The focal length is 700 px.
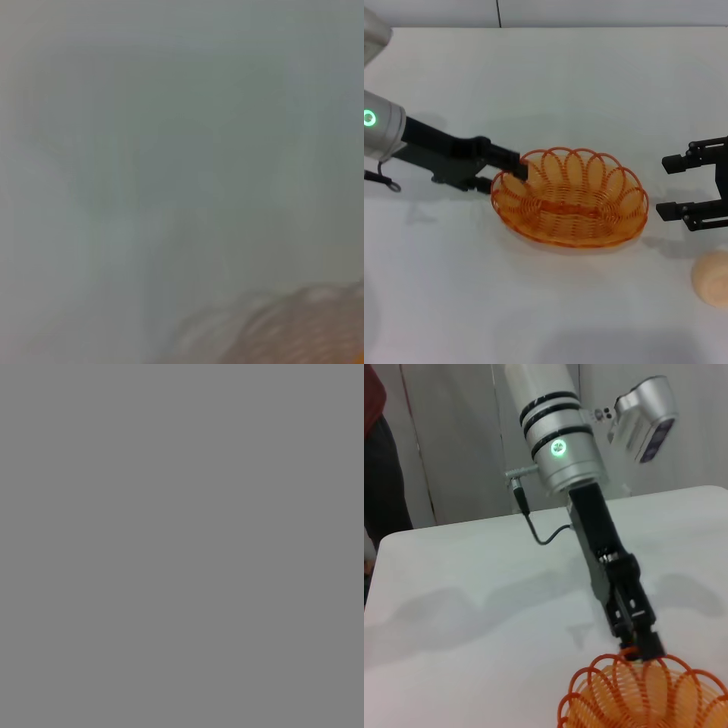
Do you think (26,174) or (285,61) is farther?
(285,61)

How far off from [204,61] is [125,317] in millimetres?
91

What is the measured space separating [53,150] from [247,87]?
0.281 ft

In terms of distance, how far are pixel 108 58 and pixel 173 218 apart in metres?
0.052

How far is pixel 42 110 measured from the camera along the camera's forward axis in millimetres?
191

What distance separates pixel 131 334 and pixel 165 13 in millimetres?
102

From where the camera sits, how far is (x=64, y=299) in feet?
0.611

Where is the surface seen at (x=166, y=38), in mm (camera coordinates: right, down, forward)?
(-5, -46, 225)

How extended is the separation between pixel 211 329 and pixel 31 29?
10.5cm

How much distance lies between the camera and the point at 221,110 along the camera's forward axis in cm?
23.7

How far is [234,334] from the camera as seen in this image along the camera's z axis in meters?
0.226

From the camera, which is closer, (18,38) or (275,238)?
(18,38)

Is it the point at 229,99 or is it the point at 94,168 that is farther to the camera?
the point at 229,99

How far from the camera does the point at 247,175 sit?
0.792 feet

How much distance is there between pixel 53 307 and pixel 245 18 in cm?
12.8

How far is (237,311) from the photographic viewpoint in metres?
0.228

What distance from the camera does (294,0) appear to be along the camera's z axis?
0.898ft

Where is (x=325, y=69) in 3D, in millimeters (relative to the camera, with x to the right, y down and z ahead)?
(58, -46, 282)

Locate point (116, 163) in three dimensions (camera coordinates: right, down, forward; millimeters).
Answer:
(-19, -6, 204)

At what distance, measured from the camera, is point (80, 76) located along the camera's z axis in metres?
0.201

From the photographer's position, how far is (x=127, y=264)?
202 millimetres
